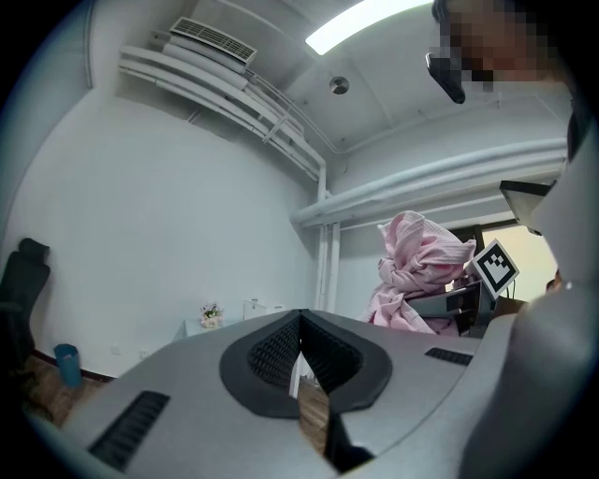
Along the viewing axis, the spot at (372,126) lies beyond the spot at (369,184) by 0.42 m.
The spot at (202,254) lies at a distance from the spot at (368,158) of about 2.30 m.
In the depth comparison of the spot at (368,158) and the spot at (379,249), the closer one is the spot at (379,249).
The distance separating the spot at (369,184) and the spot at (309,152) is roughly 0.94 m.
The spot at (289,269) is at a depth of 1.80 m.
